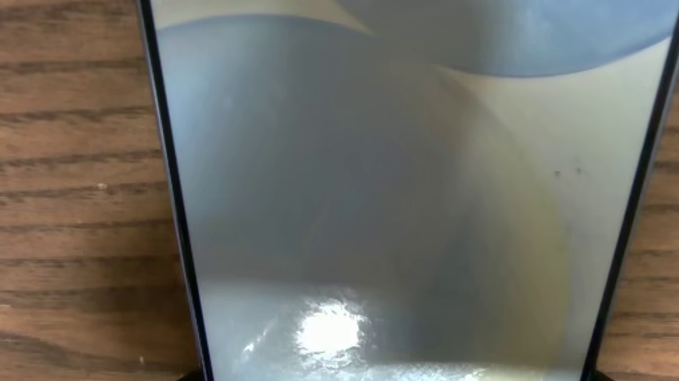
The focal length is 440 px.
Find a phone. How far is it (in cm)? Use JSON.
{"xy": [411, 139], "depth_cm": 6.6}
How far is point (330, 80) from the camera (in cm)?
6.3
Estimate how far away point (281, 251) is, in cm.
7.3
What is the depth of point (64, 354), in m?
0.093
